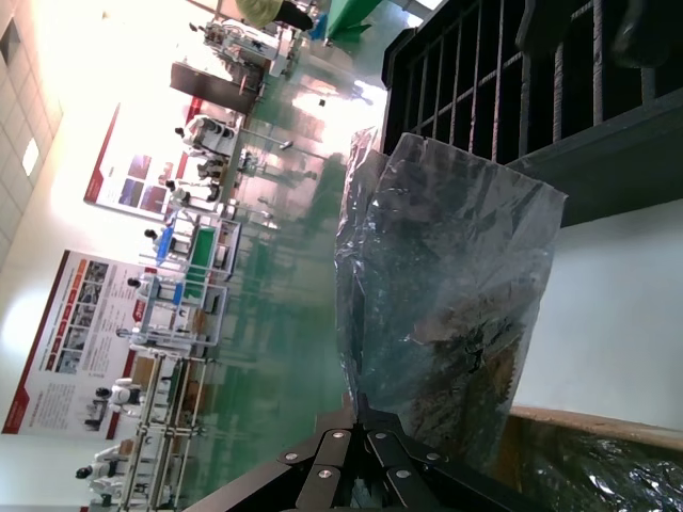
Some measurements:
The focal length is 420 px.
Tell me if the surface at <104, 436> is beyond 13 metres from the camera. Answer yes or no. no
Is the surface at <588, 34> less than 0.2 metres out from the lens? Answer yes or no. no
What's the depth to the surface at <64, 218> (metres)? Round it. I'd say 6.3 metres.
Depth comparison between the surface at <180, 242> and the surface at <625, 313>: which is farther? The more distant is the surface at <180, 242>.
What's the z-distance of the surface at <51, 85> from the camera (metres)? Round it. I'd say 5.9 metres.
Quick one: depth of the surface at <40, 379> (metres)? Round it. Close to 5.8 metres.
